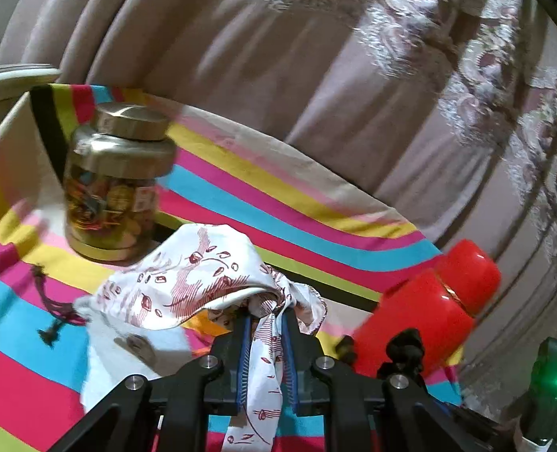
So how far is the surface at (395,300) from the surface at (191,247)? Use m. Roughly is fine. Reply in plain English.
It's about 0.27 m.

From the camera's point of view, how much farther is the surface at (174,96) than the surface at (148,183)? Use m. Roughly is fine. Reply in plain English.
Estimated 0.22 m.

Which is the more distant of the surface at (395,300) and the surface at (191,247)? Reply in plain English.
The surface at (395,300), I'd say.

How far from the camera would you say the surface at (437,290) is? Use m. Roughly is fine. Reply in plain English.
It's 0.23 m away.

